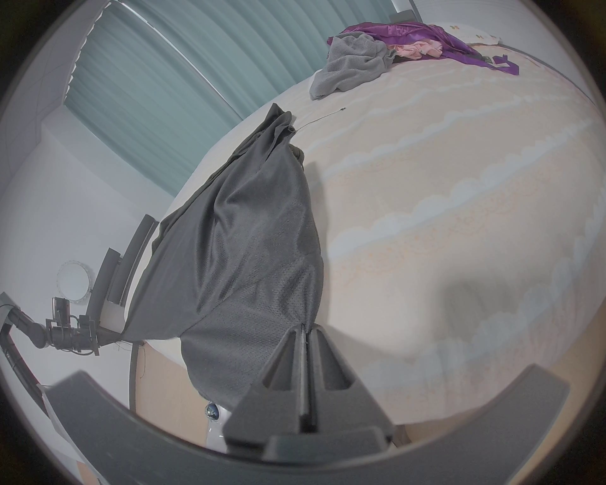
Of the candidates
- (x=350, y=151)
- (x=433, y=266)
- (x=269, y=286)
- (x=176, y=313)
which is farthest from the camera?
(x=176, y=313)

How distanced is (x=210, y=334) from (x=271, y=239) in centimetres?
10.2

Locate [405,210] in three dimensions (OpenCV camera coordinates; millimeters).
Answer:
(64, -19, 90)

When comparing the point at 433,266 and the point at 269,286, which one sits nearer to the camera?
the point at 433,266

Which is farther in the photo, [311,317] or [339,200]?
[339,200]

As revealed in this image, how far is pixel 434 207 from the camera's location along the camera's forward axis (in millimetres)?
80

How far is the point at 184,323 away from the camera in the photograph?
0.504ft

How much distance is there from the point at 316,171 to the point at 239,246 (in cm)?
10.6

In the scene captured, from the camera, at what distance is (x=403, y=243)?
3.24 inches

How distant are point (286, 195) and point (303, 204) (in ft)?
0.08

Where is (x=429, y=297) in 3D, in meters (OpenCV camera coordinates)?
(0.061, 0.027, 0.063)

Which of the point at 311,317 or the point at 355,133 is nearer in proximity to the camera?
the point at 311,317

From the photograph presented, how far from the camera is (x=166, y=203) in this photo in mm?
1939

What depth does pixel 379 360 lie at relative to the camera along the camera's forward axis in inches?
2.44

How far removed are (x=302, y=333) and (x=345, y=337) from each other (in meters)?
0.02

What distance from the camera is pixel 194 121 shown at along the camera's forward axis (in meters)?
1.26

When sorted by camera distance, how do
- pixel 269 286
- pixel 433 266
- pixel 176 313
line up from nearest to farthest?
pixel 433 266, pixel 269 286, pixel 176 313

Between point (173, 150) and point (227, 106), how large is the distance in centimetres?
91.9

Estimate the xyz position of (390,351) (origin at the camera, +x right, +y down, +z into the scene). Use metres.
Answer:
(0.041, 0.051, 0.062)

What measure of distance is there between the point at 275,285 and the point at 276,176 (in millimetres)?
104

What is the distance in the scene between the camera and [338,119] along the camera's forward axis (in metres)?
0.20

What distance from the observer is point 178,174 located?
1807 mm

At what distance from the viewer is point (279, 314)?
94mm
